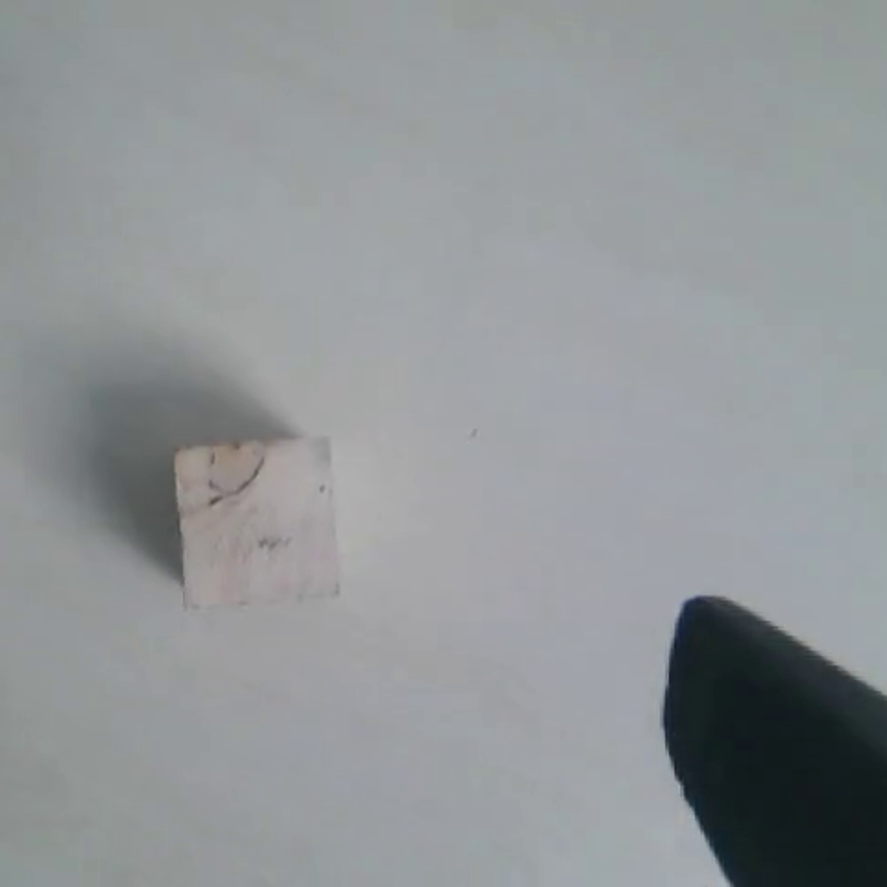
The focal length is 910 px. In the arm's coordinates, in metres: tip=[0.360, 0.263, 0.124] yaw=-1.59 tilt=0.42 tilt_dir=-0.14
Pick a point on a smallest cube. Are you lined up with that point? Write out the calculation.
Smallest cube: at (259, 520)
Going straight down, the gripper lands at: (284, 560)
Error right in the picture: about -0.007 m
Error up in the picture: about 0.010 m
Picture right, in the arm's axes = (cos(yaw), sin(yaw)) = (cos(-1.59), sin(-1.59)) = (-0.019, -1.000)
Picture up, in the arm's axes = (-sin(yaw), cos(yaw)) = (1.000, -0.019)
Move = error right * picture right + error up * picture up = -0.007 * (-0.019, -1.000) + 0.010 * (1.000, -0.019) = (0.010, 0.007) m
Goal = tip + move = (0.360, 0.263) + (0.010, 0.007) = (0.370, 0.270) m
Length of the move = sqrt(0.010^2 + 0.007^2) = 0.012 m
Lined up (within 0.02 m)? 0.012 < 0.02, so yes
